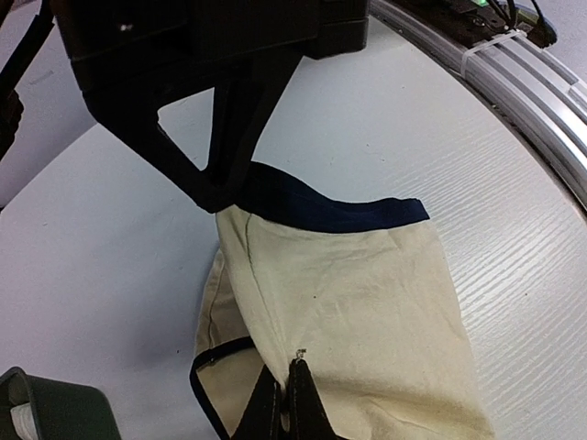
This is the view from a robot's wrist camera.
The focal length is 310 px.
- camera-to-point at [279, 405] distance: 7.1 centimetres.
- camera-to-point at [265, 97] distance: 9.9 centimetres.
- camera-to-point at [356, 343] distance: 16.0 centimetres.
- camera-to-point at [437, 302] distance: 16.9 centimetres.
